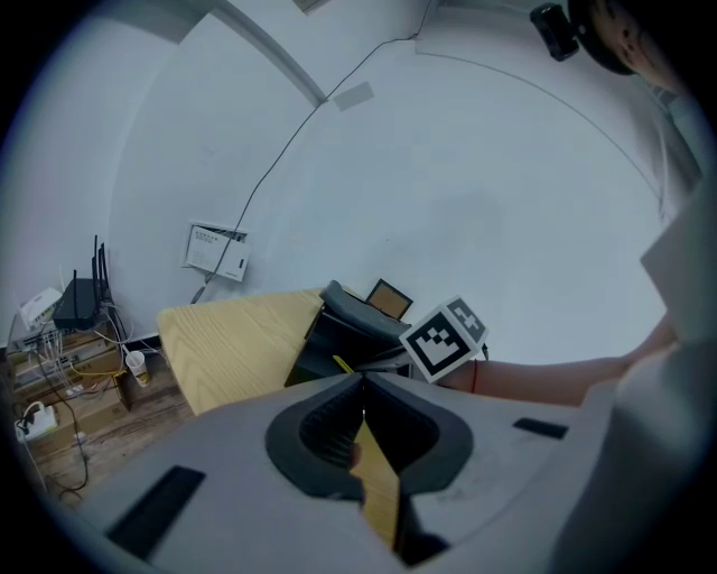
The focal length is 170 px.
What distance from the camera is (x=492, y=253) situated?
0.481m

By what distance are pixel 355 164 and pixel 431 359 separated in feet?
2.528

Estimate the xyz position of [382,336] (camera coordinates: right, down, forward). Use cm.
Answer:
(4.6, 9.8, 31.8)

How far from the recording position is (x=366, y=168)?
62.0 cm

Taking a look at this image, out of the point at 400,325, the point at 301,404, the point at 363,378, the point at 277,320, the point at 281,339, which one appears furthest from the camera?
the point at 400,325

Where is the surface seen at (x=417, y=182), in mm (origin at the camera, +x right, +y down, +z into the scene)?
(218, -390, 556)

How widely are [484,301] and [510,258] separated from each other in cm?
17.2

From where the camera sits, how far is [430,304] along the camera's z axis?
22.72 inches

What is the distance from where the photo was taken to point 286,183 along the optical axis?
30.31 inches

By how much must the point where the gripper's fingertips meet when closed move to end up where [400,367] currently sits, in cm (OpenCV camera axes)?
(4.5, 5.0, 9.0)

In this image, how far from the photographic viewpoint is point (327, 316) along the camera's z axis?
11.66 inches

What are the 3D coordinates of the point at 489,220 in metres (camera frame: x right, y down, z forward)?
(0.446, -0.227, 0.475)

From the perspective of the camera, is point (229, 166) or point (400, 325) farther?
point (229, 166)

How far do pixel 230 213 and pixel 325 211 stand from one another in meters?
0.453

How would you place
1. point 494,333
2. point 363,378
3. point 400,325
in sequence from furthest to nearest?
point 494,333, point 400,325, point 363,378

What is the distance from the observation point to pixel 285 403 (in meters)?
0.064

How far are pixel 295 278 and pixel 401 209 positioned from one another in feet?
1.858

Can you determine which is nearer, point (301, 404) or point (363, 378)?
point (301, 404)

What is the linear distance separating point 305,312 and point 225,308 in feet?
0.571

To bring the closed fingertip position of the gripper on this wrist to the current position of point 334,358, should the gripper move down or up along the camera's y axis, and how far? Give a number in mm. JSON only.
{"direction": "down", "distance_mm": 79}

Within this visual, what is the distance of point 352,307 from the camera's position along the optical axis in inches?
13.44

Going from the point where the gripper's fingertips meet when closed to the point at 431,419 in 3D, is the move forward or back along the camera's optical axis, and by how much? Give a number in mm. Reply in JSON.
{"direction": "back", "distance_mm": 57}

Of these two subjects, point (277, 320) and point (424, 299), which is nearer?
point (277, 320)

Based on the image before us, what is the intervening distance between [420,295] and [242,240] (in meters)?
0.909

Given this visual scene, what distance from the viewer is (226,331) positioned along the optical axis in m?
0.220

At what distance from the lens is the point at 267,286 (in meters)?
0.865

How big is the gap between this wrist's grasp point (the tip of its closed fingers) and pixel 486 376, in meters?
0.172
